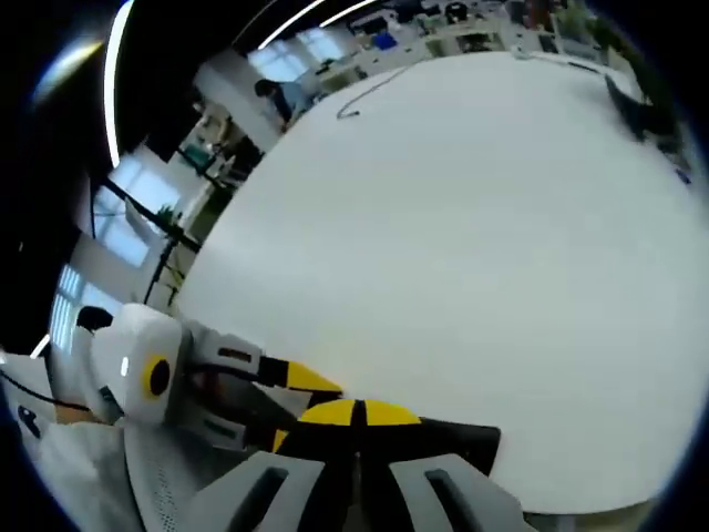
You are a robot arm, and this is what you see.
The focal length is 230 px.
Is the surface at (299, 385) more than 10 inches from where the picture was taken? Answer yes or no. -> no
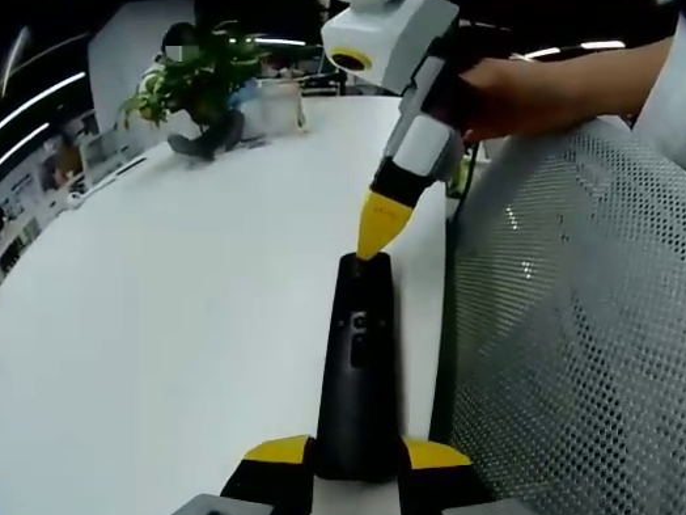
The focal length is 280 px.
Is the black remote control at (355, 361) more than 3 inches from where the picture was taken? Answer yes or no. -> yes
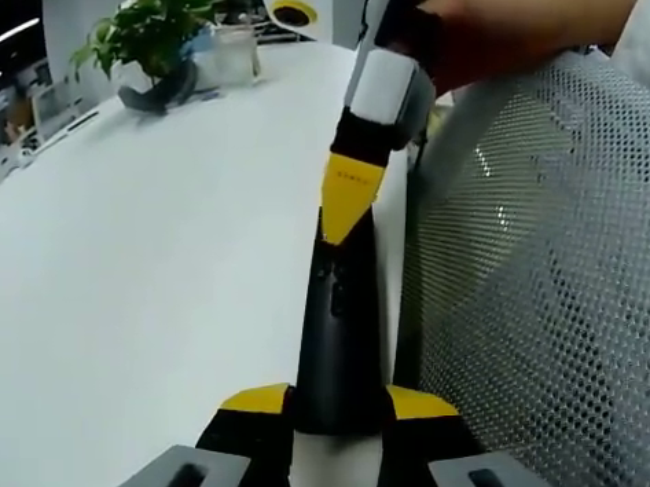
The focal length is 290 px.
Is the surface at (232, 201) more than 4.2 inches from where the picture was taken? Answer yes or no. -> yes
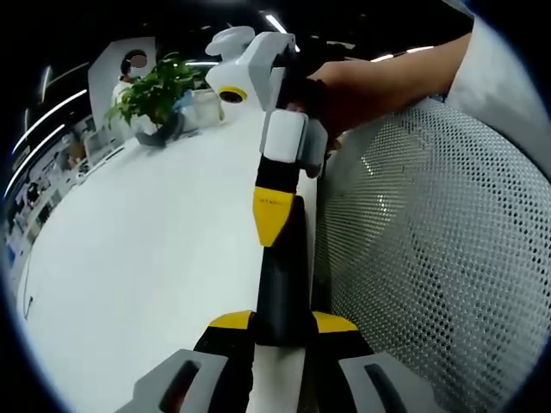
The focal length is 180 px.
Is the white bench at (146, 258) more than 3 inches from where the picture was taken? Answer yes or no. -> yes
